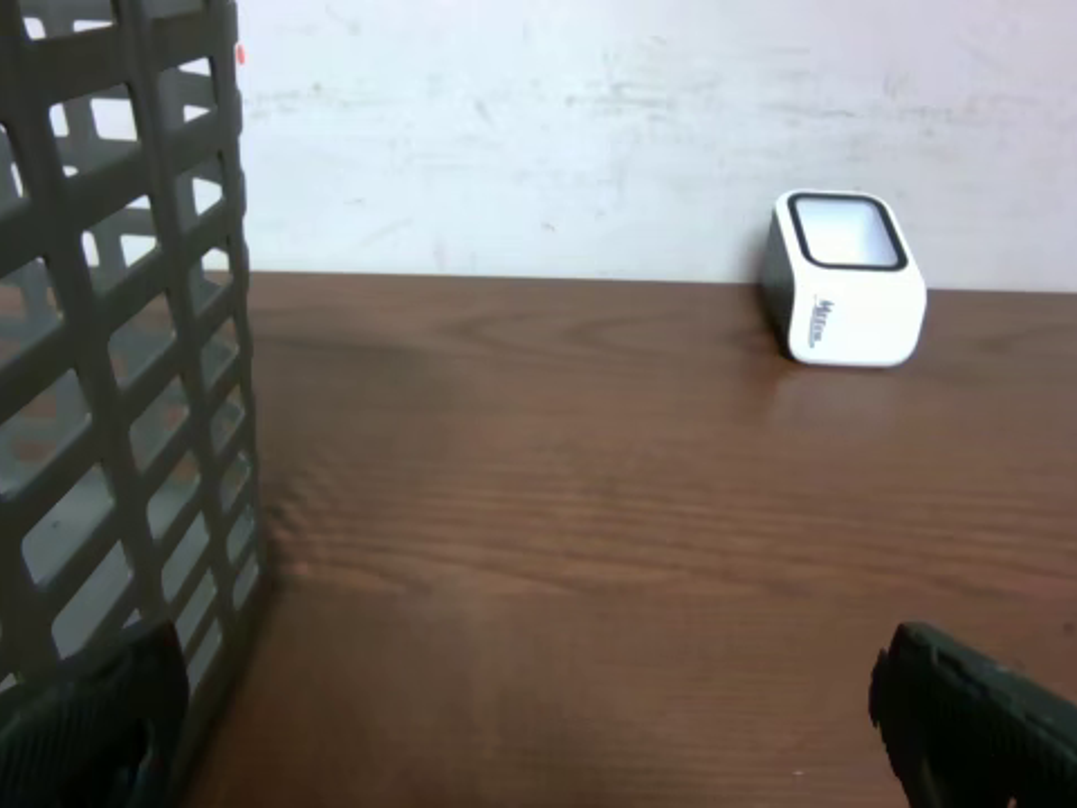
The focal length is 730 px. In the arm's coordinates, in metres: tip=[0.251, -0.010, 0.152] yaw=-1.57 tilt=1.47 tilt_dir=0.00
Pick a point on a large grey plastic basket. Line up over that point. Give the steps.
Large grey plastic basket: at (32, 490)
Spot straight below the gripper: below the image
Error right in the image ≈ -0.093 m
Error up in the image ≈ 0.045 m
Image right, in the arm's axes = (cos(yaw), sin(yaw)) = (cos(-1.57), sin(-1.57)) = (0.001, -1.000)
Image up, in the arm's axes = (-sin(yaw), cos(yaw)) = (1.000, 0.001)
Move = error right × image right + error up × image up = -0.093 × (0.001, -1.000) + 0.045 × (1.000, 0.001) = (0.045, 0.093) m
New position = tip + move = (0.251, -0.010) + (0.045, 0.093) = (0.296, 0.083) m
Length of the move = √(0.045² + 0.093²) = 0.103 m
Lined up already (within 0.02 m)? 0.103 ≥ 0.02, so no
